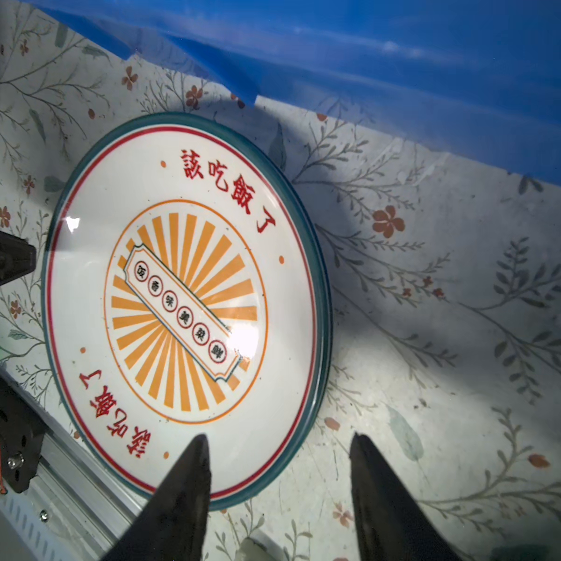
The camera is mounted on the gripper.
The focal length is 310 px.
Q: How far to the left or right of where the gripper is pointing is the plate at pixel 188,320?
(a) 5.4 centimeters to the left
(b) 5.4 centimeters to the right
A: a
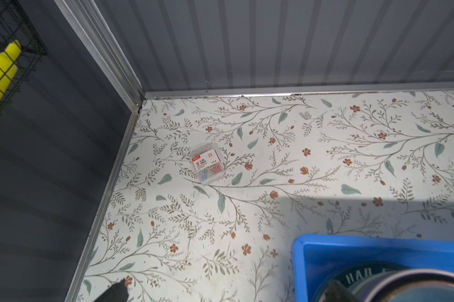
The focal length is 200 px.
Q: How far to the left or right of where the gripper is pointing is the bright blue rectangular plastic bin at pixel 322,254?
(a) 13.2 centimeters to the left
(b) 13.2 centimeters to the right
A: b
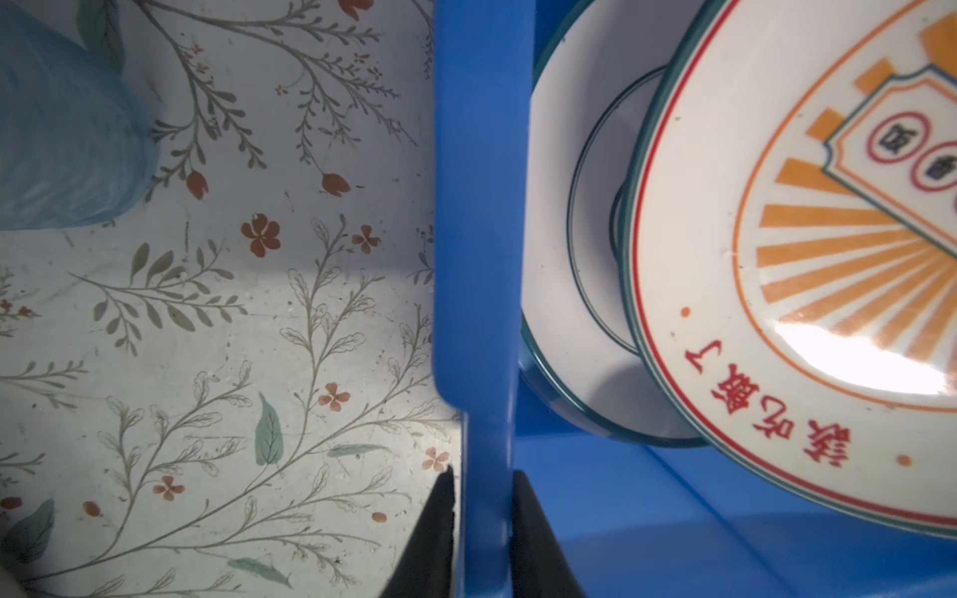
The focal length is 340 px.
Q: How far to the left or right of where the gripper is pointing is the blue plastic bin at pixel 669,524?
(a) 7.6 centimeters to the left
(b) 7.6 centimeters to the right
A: b
